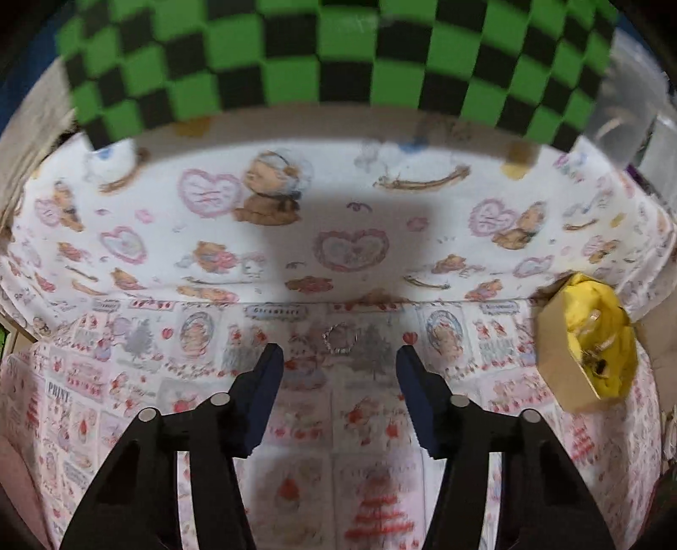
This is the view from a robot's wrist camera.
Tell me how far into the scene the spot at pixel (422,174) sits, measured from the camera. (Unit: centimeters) 9.3 cm
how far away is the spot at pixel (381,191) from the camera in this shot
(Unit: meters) 0.100 m
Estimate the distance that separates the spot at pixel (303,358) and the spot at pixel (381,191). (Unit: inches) 4.3 in
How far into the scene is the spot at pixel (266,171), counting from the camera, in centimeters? 9.0 cm
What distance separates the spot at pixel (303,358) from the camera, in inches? 6.2 in
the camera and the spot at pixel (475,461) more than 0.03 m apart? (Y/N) Y
